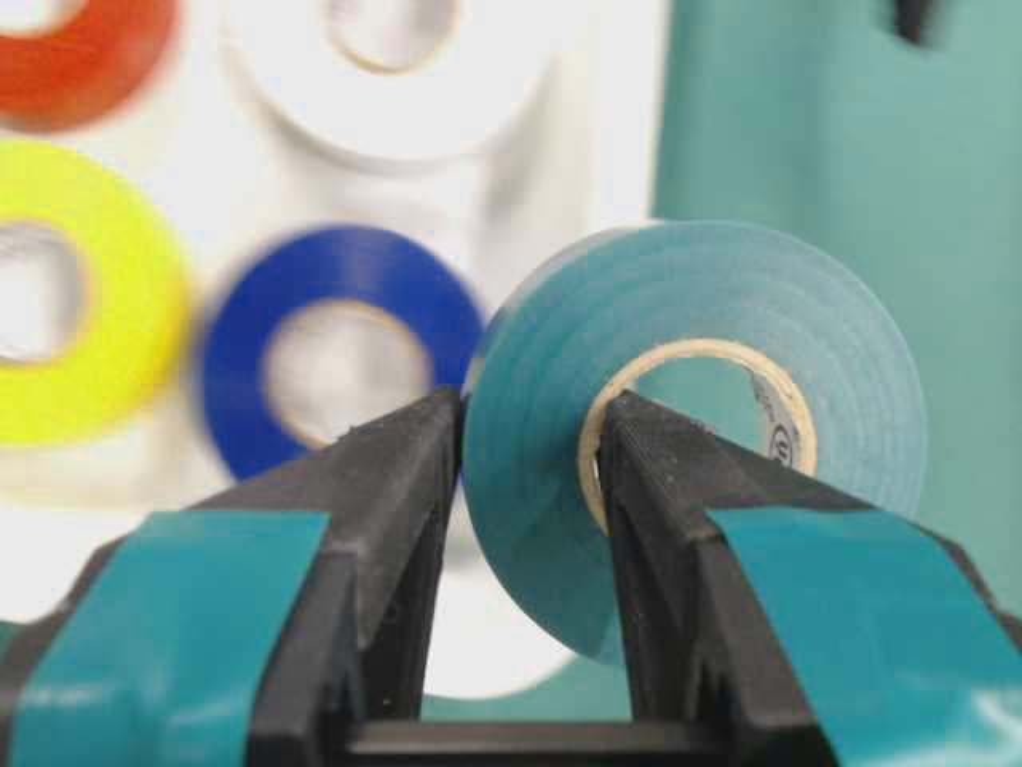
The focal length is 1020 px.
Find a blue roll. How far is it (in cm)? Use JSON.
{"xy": [368, 264], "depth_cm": 24.3}
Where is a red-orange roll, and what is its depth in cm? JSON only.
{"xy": [69, 72], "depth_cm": 24.9}
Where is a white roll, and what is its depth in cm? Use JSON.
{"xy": [400, 112], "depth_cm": 24.5}
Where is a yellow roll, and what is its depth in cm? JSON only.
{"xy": [122, 352], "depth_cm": 24.5}
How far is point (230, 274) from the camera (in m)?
0.262
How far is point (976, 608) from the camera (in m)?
0.073
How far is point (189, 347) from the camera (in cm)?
26.0
